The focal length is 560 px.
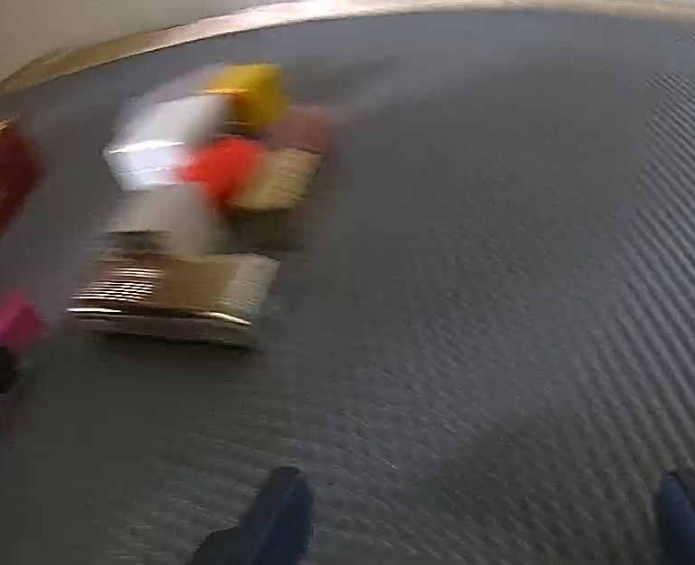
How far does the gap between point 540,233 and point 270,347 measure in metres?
0.10

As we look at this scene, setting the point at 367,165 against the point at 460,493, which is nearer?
the point at 460,493

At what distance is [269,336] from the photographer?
0.583 feet

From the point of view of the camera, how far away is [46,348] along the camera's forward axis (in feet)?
0.68

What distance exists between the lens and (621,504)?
4.37 inches

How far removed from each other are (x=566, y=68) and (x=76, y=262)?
259 millimetres

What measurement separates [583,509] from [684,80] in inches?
9.10

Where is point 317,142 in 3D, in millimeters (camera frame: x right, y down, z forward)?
(-14, -59, 235)

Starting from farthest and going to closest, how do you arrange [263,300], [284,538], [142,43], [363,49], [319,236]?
[142,43] → [363,49] → [319,236] → [263,300] → [284,538]

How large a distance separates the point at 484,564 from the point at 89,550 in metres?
0.11

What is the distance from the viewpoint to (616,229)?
17.2 cm

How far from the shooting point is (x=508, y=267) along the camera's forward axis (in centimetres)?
17.3

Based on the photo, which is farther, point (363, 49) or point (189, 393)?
point (363, 49)

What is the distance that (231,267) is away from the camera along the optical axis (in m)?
0.18

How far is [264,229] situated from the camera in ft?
0.71

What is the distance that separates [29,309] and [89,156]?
6.25 inches

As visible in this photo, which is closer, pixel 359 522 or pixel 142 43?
pixel 359 522

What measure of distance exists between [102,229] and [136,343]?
0.09m

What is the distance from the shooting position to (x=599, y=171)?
7.72 inches

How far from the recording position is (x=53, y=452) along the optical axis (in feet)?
0.56

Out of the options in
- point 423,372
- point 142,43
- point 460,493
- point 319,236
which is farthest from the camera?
point 142,43

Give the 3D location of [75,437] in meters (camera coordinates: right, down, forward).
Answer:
(-0.096, 0.049, 0.171)

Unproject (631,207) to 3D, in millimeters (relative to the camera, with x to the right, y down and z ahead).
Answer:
(98, -28, 178)
